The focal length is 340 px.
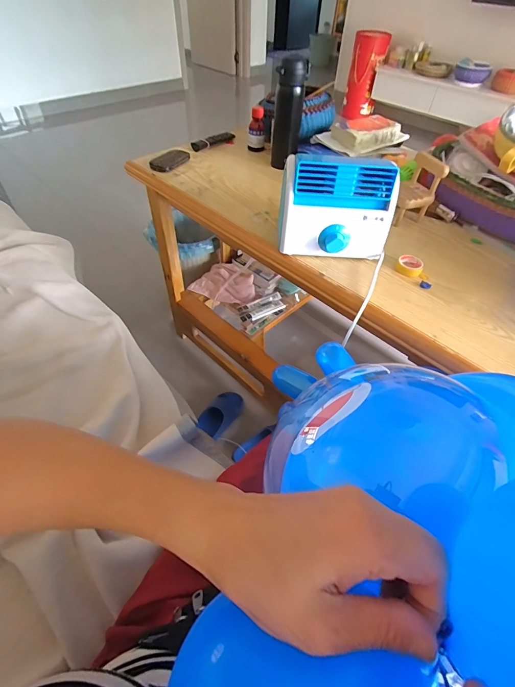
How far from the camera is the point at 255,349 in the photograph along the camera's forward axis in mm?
1027

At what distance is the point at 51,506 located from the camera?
20.3 centimetres

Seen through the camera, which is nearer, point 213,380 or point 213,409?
point 213,409

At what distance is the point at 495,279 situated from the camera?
2.003 feet

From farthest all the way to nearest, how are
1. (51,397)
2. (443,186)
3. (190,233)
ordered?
1. (190,233)
2. (443,186)
3. (51,397)

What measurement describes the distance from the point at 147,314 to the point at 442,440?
4.528ft

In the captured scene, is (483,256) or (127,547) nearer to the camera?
(127,547)

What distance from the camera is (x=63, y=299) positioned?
2.762ft

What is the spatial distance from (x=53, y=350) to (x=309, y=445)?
586mm

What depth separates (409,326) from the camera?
1.692 ft

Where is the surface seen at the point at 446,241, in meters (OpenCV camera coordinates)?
(0.384, -0.207, 0.683)

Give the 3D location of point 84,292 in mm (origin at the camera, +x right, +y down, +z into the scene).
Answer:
(-449, -132, 873)

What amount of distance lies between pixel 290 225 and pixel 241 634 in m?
0.543

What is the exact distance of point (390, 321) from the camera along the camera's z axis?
0.529m

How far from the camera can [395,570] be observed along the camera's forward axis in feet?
0.457

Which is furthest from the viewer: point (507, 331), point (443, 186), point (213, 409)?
point (213, 409)

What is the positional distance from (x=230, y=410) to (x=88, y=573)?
0.585 m

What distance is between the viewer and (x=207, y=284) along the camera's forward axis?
1197 millimetres

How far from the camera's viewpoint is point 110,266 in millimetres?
1502

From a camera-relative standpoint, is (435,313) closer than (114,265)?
Yes

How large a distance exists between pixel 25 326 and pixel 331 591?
0.756 m

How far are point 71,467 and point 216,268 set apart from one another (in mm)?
1078

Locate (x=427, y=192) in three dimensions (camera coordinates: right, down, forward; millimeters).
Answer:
(343, -303, 678)
